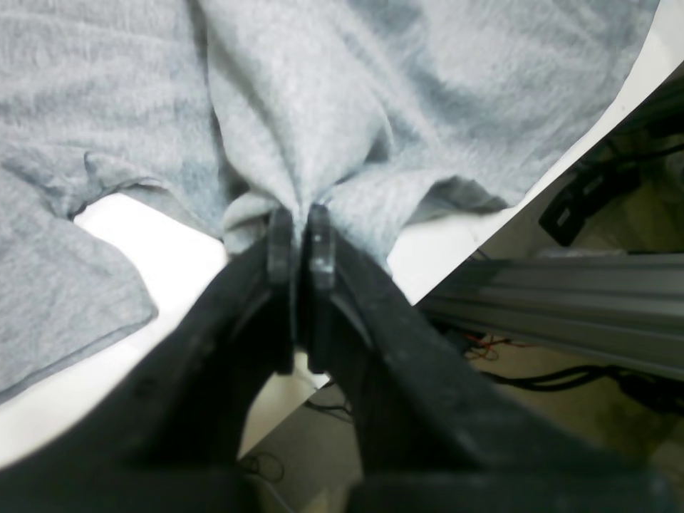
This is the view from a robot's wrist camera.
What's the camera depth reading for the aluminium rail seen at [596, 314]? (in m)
0.319 m from the camera.

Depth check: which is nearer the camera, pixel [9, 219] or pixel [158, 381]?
I'd say pixel [158, 381].

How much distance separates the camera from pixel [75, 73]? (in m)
Somewhere near 0.183 m.

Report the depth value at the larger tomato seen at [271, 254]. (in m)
I can't answer that: there isn't a larger tomato in the photo.

